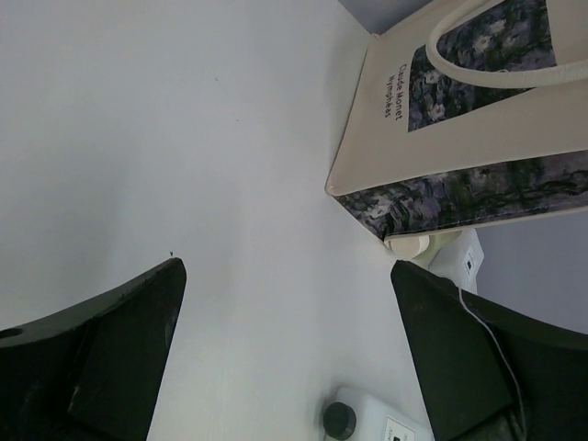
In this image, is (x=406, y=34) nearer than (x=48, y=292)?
No

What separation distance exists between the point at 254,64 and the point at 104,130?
0.658 ft

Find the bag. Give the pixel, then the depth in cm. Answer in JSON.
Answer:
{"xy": [441, 118], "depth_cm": 40.9}

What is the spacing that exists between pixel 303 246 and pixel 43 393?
36.3 centimetres

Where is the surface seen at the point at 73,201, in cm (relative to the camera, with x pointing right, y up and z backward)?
(-16.3, 1.6, -26.1)

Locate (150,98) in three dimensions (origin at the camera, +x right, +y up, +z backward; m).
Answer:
(-0.129, 0.111, -0.316)

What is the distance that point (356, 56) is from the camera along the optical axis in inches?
23.17

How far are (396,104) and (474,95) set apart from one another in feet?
0.355

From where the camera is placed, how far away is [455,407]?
0.312ft

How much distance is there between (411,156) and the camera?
41.5 cm

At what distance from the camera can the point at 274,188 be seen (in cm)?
40.6

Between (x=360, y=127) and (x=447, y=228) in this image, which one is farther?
(x=360, y=127)

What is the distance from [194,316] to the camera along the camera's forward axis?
31.3cm

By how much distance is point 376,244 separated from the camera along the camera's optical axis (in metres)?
0.536

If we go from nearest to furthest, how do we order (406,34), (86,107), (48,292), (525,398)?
(525,398), (48,292), (86,107), (406,34)

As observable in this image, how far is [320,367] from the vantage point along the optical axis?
41.3 cm

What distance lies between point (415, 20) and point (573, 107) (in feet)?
1.105

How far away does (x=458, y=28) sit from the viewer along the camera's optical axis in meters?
0.467
